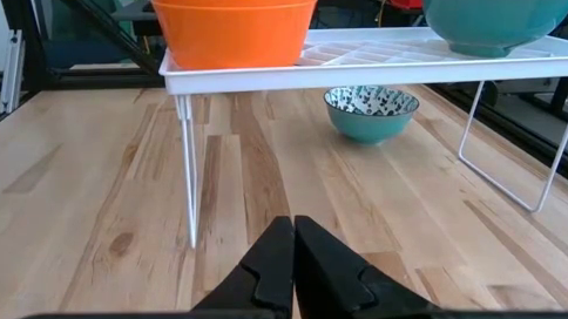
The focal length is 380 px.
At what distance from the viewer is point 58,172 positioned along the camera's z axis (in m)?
0.423

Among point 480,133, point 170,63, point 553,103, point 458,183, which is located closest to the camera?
point 170,63

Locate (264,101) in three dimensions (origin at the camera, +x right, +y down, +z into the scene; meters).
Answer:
(-0.034, -0.098, 0.647)

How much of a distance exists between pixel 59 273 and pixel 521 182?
18.60 inches

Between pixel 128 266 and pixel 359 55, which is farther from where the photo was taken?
pixel 359 55

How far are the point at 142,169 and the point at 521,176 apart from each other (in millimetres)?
439

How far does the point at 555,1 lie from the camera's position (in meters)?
0.280

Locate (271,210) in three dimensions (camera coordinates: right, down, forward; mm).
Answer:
(-13, 51, 376)

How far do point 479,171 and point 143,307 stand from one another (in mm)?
390

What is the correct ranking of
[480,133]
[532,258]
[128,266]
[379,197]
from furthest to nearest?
[480,133] → [379,197] → [532,258] → [128,266]

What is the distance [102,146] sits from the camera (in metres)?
0.491

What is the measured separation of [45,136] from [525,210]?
1.950 ft

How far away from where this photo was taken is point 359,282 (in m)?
0.066

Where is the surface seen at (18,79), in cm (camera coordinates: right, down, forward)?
(-45.5, -13.8, 61.9)

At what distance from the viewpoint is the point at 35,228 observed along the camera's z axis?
13.20 inches

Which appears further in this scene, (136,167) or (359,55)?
(136,167)

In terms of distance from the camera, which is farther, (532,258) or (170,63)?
(532,258)

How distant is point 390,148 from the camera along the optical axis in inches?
19.92

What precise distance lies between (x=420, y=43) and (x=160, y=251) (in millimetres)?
313

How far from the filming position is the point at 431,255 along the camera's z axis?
0.327 metres

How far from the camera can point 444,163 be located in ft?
1.546

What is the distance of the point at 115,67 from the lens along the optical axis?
2.565 feet

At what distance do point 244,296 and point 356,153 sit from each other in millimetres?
441
